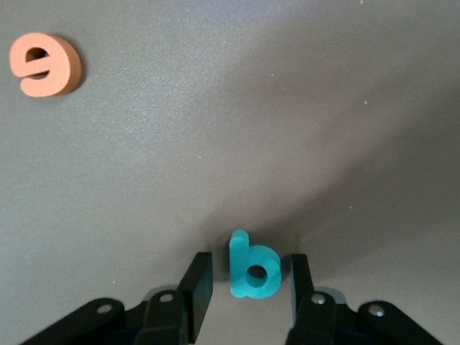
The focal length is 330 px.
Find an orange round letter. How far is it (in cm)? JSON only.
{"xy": [44, 60], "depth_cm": 13.6}
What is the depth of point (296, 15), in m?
0.137
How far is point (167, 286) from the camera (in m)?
0.167
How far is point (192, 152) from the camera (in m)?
0.152
